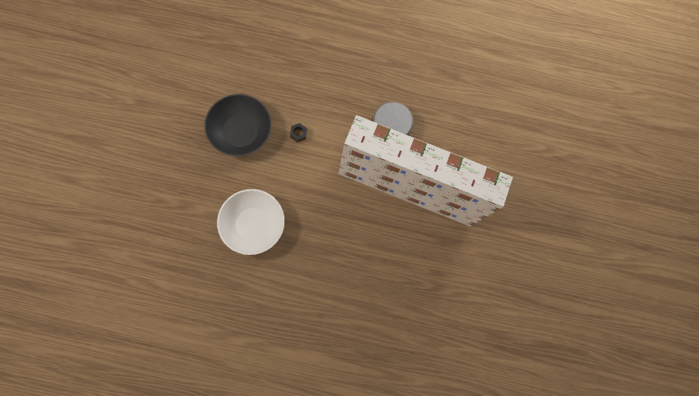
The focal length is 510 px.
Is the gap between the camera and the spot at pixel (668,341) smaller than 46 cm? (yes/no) no
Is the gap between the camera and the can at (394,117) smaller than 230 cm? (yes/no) yes
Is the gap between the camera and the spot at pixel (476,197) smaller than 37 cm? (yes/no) no
